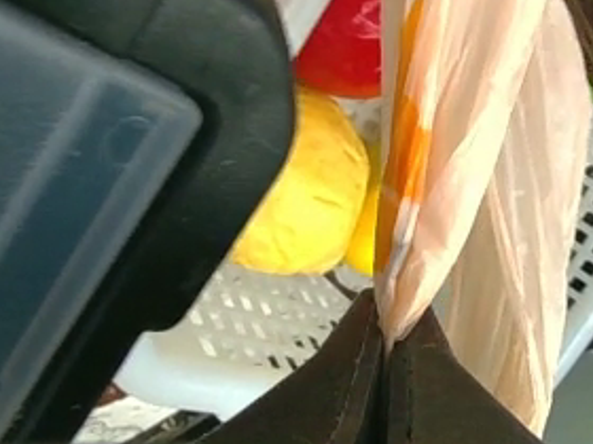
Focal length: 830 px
Query: What's the depth to the plastic bag at (477, 7) (cm)? Round it.
Result: Approximately 12 cm.
Query: Distance of point (458, 294) from the lens (cm)? Round it.
Result: Approximately 14 cm.
Query: Is point (26, 17) or point (456, 43) the nearer one?
Result: Point (26, 17).
Query: How much distance separates the camera from point (568, 113) (cm)? Round it.
Result: Approximately 14 cm.
